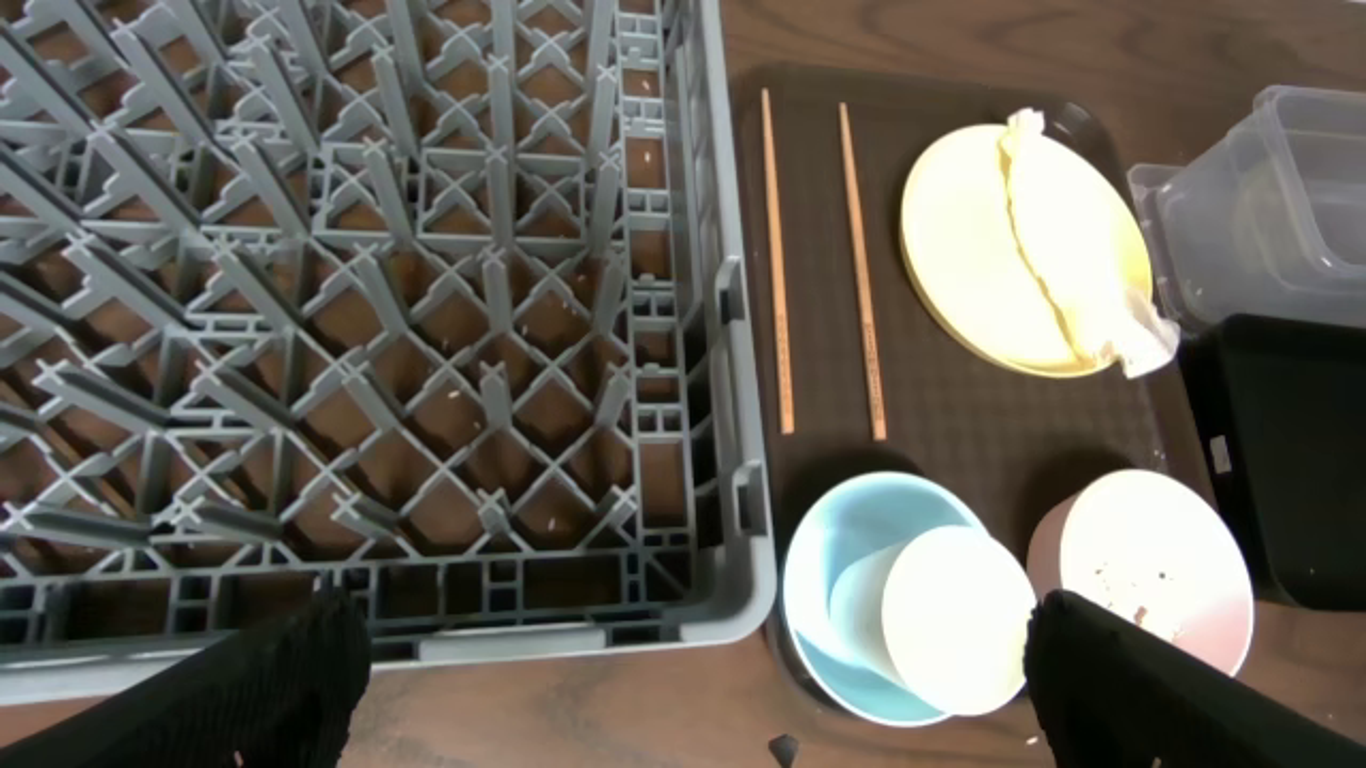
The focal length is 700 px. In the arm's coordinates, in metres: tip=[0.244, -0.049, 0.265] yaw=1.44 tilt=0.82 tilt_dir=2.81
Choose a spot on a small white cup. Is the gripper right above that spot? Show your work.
Small white cup: pixel (963, 619)
Where the gripper would land: (582, 628)
Error right in the image ≈ 0.163 m
Error up in the image ≈ 0.005 m
Image right, in the arm's axes = (cos(yaw), sin(yaw)) = (cos(1.44), sin(1.44)) = (0.130, 0.991)
Image up, in the arm's axes = (-sin(yaw), cos(yaw)) = (-0.991, 0.130)
Move = error right · image right + error up · image up = 0.163 · (0.130, 0.991) + 0.005 · (-0.991, 0.130) = (0.016, 0.162) m
Goal = tip + move = (0.244, -0.049) + (0.016, 0.162) = (0.260, 0.113) m
Distance to move = √(0.016² + 0.162²) = 0.163 m
Lined up (within 0.02 m)? 0.163 ≥ 0.02, so no
